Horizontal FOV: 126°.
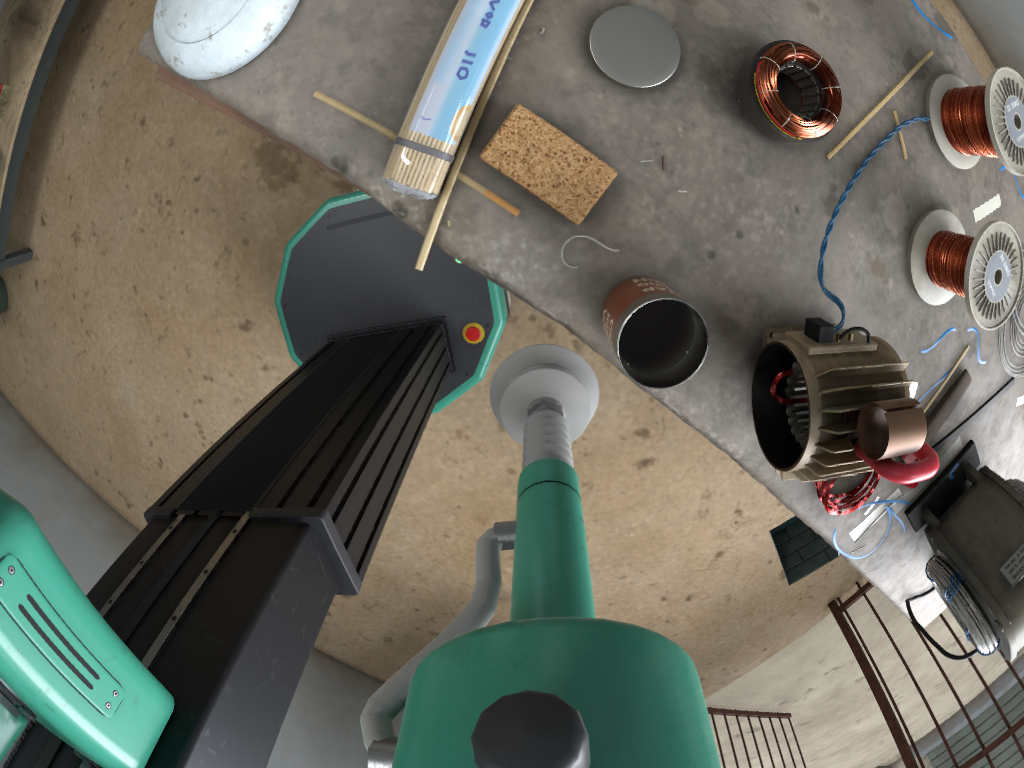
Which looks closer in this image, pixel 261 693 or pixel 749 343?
pixel 261 693

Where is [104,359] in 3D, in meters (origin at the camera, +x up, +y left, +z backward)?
(0.098, 1.635, -1.366)

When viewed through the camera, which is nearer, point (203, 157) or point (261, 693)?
point (261, 693)

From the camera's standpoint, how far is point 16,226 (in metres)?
1.13

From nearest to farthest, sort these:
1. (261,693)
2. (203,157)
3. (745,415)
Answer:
(261,693) < (745,415) < (203,157)

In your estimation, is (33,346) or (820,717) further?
(820,717)

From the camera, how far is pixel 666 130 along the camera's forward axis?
385mm

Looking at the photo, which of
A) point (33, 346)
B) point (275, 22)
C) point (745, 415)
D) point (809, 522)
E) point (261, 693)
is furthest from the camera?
point (33, 346)

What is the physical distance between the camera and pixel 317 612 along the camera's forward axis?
38.1 centimetres

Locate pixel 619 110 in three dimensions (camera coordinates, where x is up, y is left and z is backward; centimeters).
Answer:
(25.9, -10.2, -38.1)

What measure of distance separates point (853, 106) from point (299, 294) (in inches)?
42.57

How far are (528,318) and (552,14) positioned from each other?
0.92 m

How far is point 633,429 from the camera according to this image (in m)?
1.37

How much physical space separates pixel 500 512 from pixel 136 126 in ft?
6.00

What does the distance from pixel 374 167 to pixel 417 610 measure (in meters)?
1.80

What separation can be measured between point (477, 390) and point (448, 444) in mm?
209

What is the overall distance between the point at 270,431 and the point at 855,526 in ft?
2.94

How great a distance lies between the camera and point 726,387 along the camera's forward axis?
19.25 inches

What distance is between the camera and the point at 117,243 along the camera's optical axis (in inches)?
46.45

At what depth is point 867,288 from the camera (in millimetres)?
430

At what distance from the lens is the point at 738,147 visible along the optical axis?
38.5 centimetres

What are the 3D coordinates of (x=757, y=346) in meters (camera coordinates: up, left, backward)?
(0.042, -0.273, -0.468)

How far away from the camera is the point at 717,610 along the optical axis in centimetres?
171.3
